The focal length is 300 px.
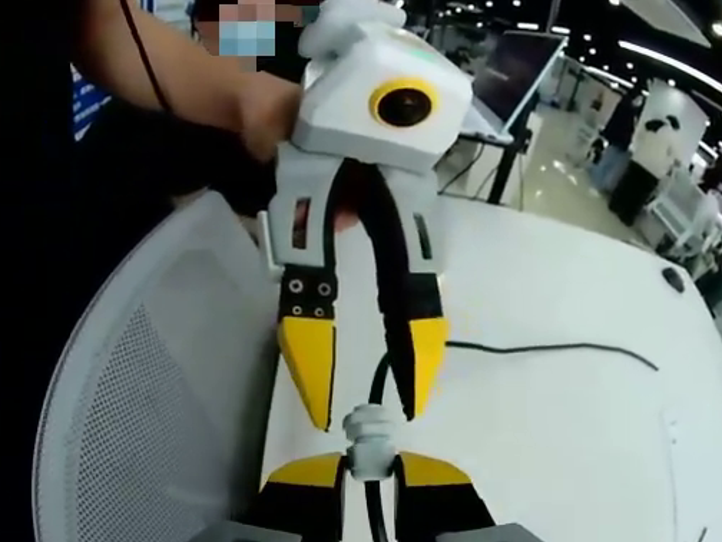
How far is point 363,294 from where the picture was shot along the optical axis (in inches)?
14.94

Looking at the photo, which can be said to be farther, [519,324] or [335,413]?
[519,324]

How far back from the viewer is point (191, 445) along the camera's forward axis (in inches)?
8.11

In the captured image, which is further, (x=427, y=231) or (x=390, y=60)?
(x=427, y=231)

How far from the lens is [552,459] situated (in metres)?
0.236

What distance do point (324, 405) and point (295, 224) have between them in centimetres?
7.8

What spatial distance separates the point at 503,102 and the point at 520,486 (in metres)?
0.609

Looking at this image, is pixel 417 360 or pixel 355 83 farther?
pixel 417 360

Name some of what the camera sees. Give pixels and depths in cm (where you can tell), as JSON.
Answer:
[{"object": "cable", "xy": [381, 367]}, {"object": "gland", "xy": [371, 435], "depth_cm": 10.9}]

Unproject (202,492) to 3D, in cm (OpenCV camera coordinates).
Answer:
(-14.5, 19.5, 19.1)

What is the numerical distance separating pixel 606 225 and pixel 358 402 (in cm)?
318.4

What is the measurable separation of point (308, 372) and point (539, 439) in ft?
0.966

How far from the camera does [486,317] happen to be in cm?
36.9

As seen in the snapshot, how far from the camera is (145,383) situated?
187 millimetres

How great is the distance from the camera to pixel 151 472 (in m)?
0.158

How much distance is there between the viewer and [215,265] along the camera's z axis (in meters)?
0.275

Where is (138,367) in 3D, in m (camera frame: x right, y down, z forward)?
(-0.179, 0.071, 0.185)

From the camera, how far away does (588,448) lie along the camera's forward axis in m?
0.241
